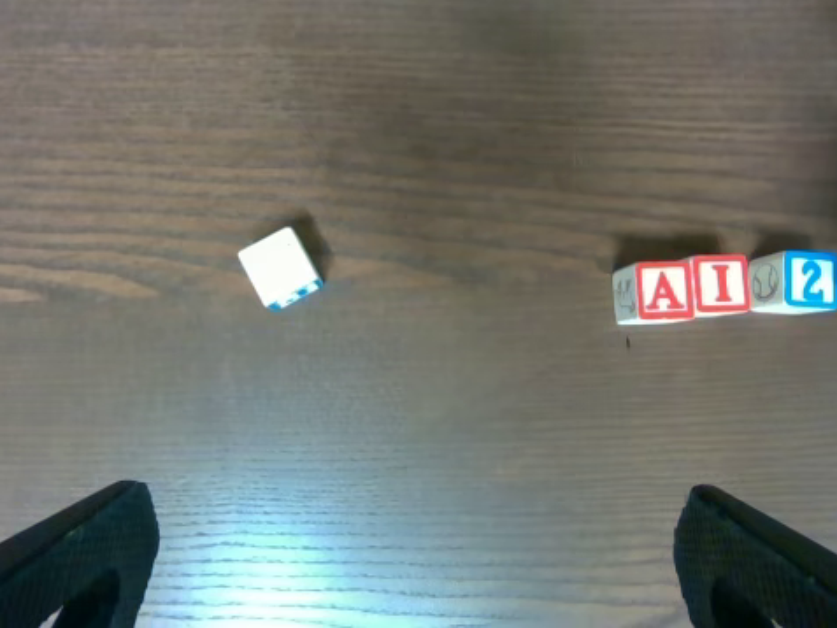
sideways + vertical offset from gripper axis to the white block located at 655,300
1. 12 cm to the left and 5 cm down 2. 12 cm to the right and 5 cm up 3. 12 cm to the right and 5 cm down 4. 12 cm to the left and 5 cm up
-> 3
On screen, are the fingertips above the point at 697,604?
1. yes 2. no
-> 1
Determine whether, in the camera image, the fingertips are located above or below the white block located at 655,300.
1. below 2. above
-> 1
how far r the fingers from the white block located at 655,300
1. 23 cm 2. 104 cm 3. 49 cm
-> 1
